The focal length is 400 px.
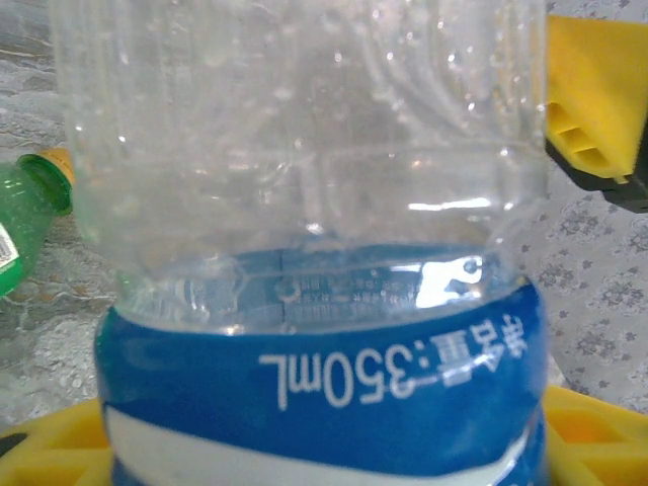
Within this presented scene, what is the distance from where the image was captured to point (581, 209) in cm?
56.6

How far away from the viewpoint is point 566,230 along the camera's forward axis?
584 mm

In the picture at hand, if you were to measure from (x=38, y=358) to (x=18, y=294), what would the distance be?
0.107 feet

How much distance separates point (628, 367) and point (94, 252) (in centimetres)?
68.2

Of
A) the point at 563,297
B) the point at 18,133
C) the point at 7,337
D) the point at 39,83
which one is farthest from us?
the point at 563,297

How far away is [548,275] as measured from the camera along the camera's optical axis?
2.005 feet

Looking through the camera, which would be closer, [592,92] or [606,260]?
[592,92]

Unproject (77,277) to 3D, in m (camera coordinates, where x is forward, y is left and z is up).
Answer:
(0.205, 0.131, -0.018)

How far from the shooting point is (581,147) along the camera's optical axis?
0.15 m

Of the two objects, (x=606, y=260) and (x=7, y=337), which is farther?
(x=606, y=260)

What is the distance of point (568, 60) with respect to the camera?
0.445ft

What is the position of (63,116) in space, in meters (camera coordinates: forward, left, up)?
(0.237, 0.160, 0.076)

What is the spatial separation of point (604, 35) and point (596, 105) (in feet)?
0.08

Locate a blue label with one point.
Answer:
[314, 370]

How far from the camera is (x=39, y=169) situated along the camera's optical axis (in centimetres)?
18.5

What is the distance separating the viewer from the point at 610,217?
54.6 centimetres

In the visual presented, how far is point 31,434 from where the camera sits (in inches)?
2.54

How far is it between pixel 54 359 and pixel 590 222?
635mm
